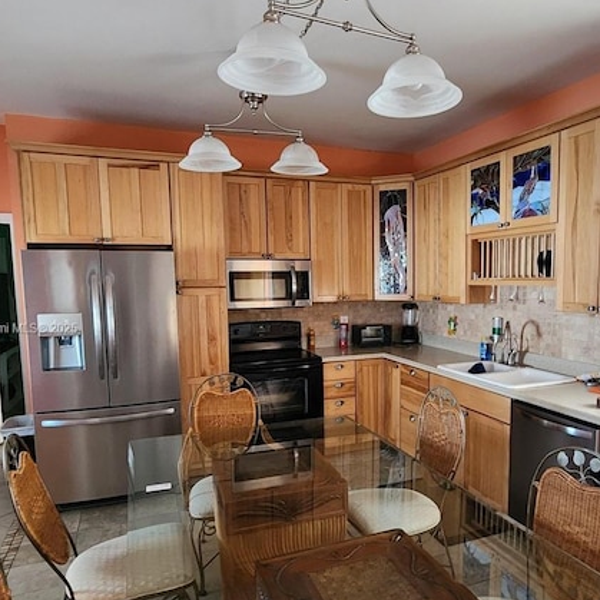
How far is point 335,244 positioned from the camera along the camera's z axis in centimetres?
435

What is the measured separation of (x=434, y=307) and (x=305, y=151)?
2.43 metres

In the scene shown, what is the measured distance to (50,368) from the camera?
348 cm

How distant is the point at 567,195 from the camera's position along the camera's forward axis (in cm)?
270

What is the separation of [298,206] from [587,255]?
2.35m

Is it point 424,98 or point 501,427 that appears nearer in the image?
point 424,98

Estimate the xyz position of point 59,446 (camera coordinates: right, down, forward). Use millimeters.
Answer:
(-1587, 984, 3505)

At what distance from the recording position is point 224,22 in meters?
2.42

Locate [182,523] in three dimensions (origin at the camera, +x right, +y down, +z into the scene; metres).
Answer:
(-0.47, 0.91, 2.06)

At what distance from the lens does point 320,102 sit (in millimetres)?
3462

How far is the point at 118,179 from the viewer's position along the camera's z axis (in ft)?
12.1

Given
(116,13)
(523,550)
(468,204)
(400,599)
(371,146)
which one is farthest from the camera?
(371,146)

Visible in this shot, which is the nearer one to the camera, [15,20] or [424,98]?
[424,98]

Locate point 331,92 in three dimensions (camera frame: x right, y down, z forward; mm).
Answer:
(213, -1304, 3263)

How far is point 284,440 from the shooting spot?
9.28ft

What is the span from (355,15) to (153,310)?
2.24 m

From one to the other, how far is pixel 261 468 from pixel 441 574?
48.5 inches

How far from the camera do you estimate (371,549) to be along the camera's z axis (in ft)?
4.26

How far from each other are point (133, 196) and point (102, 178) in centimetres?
22

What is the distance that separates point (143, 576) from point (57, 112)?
10.8 feet

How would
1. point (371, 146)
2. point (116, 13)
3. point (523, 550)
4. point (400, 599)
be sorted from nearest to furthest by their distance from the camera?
point (400, 599)
point (523, 550)
point (116, 13)
point (371, 146)

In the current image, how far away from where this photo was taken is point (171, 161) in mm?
3773

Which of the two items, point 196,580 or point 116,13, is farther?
point 116,13
